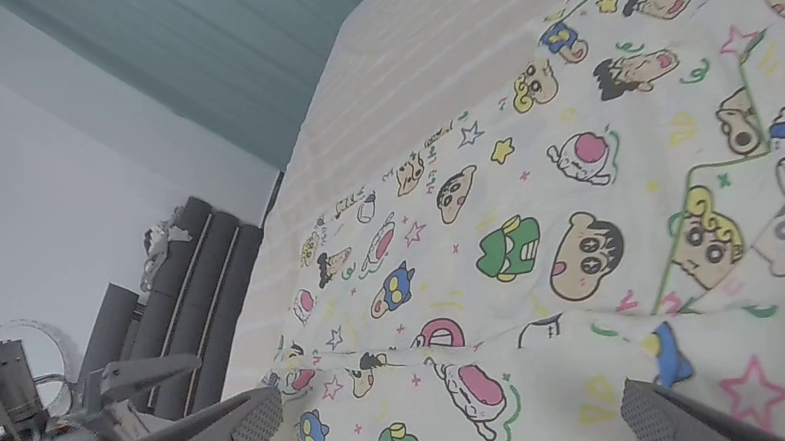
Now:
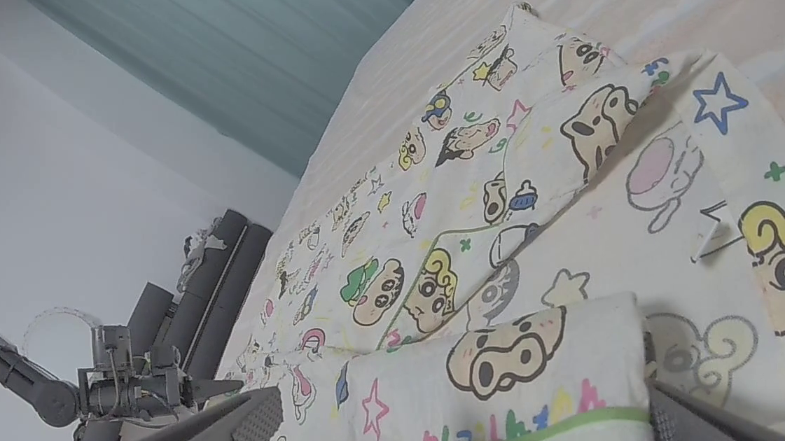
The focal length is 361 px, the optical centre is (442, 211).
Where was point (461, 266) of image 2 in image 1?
[727, 205]
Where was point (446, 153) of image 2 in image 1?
[616, 85]
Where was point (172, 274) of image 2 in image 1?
[135, 273]
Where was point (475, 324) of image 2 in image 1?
[783, 266]
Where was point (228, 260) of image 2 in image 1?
[194, 253]
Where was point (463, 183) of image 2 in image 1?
[657, 117]
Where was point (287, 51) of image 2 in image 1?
[253, 21]
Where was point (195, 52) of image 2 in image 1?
[150, 25]
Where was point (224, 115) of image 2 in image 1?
[182, 95]
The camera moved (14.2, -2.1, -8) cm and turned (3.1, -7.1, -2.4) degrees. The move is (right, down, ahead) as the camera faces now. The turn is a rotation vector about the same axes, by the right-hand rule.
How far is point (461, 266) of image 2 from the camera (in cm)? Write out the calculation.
In image 1: (727, 205)
Lens distortion: too large to triangulate
Estimated depth ≈ 20.5 cm
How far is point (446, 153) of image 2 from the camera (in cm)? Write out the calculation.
In image 1: (616, 85)
Lens distortion: too large to triangulate
Estimated depth ≈ 28.8 cm
